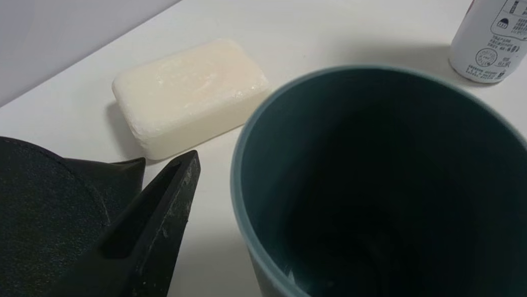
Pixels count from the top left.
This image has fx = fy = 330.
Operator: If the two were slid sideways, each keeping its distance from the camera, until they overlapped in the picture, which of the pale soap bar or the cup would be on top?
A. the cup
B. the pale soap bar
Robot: A.
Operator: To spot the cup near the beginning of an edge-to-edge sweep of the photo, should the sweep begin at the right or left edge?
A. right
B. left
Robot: A.
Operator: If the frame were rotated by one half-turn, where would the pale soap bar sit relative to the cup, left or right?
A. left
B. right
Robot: B.
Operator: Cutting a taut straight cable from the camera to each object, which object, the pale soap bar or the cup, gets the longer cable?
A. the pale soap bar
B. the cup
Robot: A.
